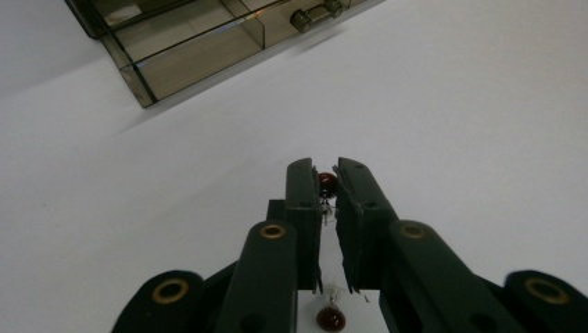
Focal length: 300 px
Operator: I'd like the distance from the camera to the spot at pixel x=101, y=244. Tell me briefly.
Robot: I'd say 13 cm.
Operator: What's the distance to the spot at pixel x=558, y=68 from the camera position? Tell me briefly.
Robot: The spot at pixel x=558, y=68 sits about 20 cm away.
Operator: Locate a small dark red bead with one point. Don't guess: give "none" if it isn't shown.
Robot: x=326, y=182
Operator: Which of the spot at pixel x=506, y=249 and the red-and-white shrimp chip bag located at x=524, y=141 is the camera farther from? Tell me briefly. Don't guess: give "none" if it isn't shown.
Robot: none
